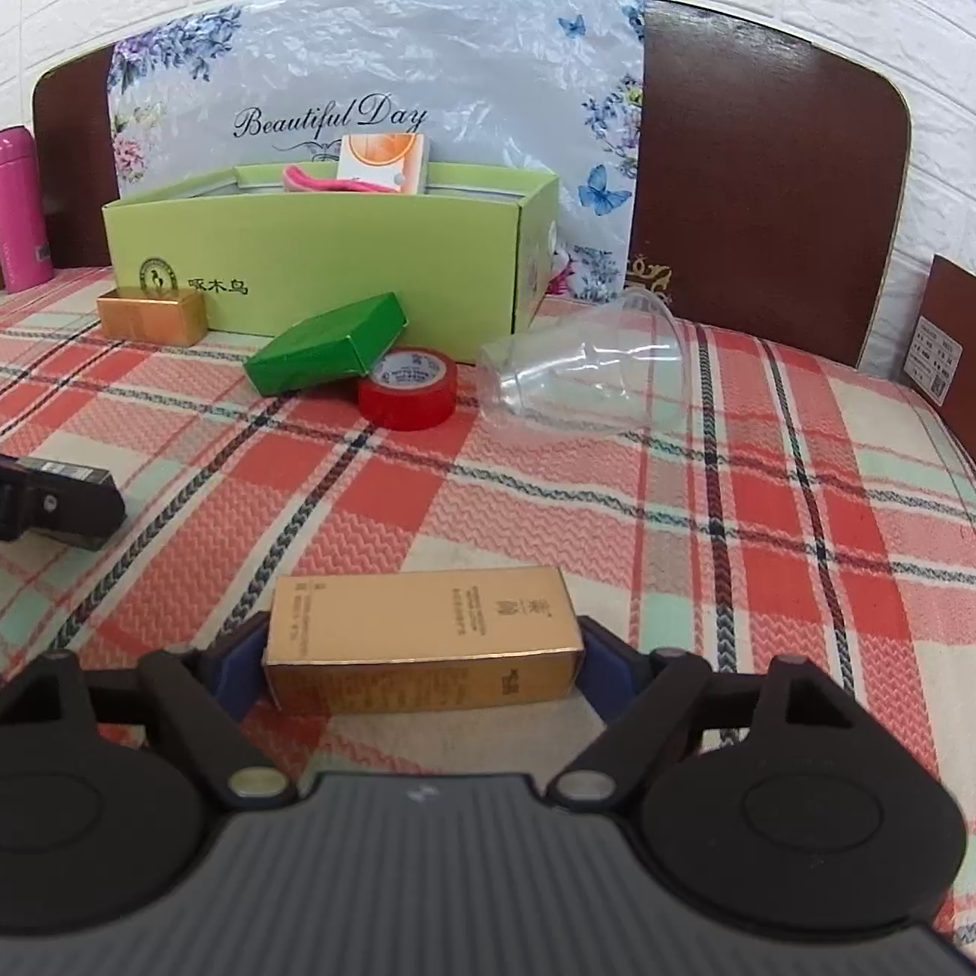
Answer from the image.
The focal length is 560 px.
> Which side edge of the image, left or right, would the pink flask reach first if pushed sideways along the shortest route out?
left
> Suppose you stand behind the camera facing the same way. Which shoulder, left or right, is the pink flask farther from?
right
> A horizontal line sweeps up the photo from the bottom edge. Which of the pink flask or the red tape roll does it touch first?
the red tape roll
